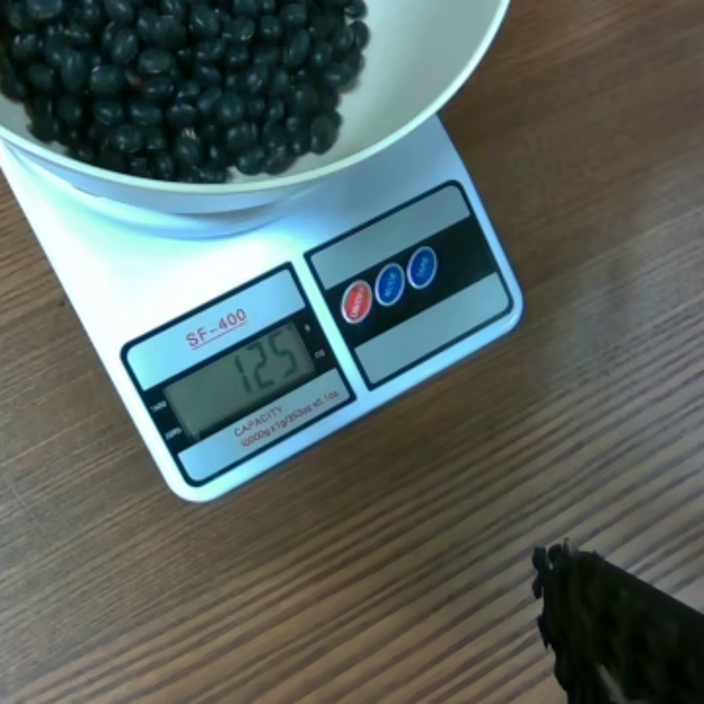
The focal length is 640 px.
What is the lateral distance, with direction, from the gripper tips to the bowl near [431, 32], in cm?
Close to 5.0 centimetres to the right.
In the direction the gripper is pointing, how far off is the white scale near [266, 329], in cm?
Looks like 13.5 centimetres.
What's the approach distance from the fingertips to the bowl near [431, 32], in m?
0.137 metres in the pointing direction.
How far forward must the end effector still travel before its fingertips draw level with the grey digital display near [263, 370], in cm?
Approx. 12.9 centimetres.
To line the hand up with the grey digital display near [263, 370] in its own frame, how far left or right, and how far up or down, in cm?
It's 0.1 centimetres to the right and 3.2 centimetres down in the gripper's frame.
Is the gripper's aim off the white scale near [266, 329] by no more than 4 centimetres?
Yes
